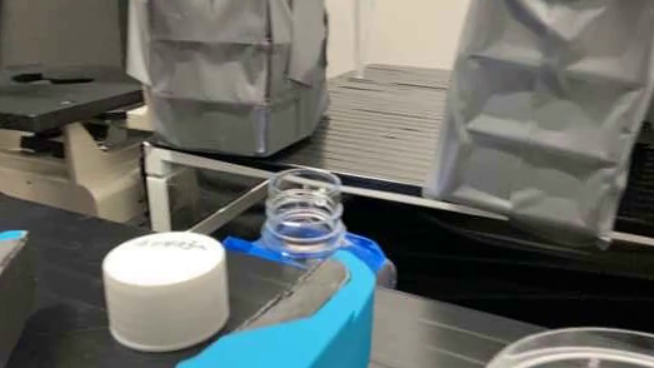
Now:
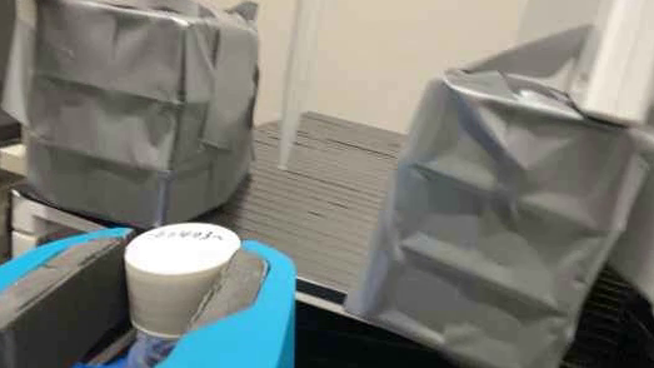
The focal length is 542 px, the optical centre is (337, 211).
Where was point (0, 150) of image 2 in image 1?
[128, 113]
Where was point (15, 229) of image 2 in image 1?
[148, 174]
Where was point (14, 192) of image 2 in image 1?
[145, 143]
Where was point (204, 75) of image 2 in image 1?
[285, 19]
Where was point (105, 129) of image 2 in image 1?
[211, 76]
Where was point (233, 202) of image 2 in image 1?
[316, 135]
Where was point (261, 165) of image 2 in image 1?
[337, 108]
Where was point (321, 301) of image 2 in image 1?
[404, 196]
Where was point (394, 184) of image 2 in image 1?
[456, 76]
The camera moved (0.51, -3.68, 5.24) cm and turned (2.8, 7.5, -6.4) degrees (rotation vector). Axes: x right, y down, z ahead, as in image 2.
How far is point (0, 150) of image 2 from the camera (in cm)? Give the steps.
Same point in image 1: (128, 113)
Lens distortion: too large to triangulate
Depth ≈ 33.5 cm
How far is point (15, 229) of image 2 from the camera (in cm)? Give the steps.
Same point in image 1: (148, 174)
Lens distortion: small
Corrected for the turn = (148, 174) rotated by (-2.8, -7.5, 6.4) degrees = (69, 173)
Parallax in y = 173 - 229 = -56 px
Pixels from centre = 173 - 211 = -38 px
Depth = (focal length · move down - pixels from centre · move ahead) / parallax = (542 · (-3.68) - (-38) · 5.24) / (-56) = (-1994.56 - (-199.12)) / (-56) = -1795.44 / (-56) = 32.1 cm
